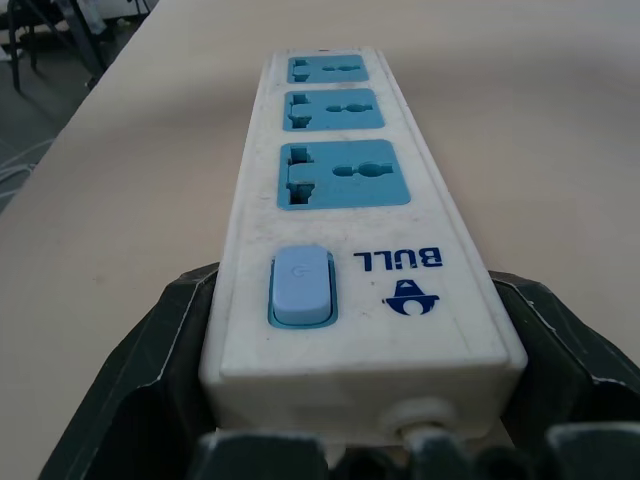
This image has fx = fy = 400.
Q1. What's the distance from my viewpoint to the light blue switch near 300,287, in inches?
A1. 2.8in

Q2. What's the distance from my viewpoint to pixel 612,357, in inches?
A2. 2.3in

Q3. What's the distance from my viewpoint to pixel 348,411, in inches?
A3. 2.7in

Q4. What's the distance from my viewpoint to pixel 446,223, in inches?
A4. 3.4in

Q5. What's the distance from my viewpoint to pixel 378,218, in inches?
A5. 3.5in

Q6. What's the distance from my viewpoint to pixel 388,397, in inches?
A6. 2.6in

